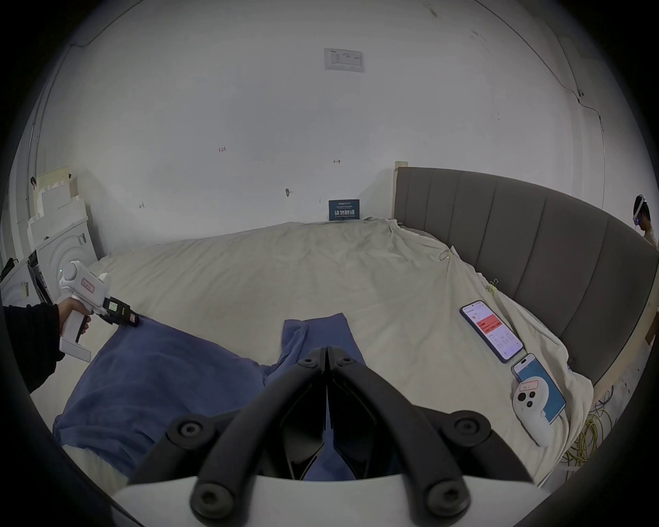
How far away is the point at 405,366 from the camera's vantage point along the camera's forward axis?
0.884 feet

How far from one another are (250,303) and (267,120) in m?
0.907

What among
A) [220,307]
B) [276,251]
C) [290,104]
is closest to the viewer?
[220,307]

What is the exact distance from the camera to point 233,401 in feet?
0.701

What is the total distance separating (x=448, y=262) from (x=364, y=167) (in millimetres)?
715

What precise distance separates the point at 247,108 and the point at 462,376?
1.268m

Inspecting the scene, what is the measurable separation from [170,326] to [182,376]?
15.1 centimetres

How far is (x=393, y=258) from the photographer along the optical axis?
1.896ft

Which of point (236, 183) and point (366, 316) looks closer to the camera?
point (366, 316)

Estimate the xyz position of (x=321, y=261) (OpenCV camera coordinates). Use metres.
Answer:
(-0.027, -0.008, 0.592)

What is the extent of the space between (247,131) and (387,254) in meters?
0.905

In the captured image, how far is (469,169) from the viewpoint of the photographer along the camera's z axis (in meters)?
1.045

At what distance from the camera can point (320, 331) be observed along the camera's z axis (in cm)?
34.1

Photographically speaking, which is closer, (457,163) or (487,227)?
(487,227)

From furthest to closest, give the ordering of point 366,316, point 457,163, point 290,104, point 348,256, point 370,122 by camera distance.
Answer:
point 457,163, point 370,122, point 290,104, point 348,256, point 366,316

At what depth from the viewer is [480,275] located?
0.415 meters

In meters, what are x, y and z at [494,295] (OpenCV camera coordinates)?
(0.399, 0.076, 0.358)

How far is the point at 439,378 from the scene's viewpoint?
239mm

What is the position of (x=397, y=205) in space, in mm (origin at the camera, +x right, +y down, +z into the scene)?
(352, -302, 943)

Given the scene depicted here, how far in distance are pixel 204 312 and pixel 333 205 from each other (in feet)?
2.789

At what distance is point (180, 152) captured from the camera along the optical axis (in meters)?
0.751

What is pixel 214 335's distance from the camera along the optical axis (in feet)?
1.080
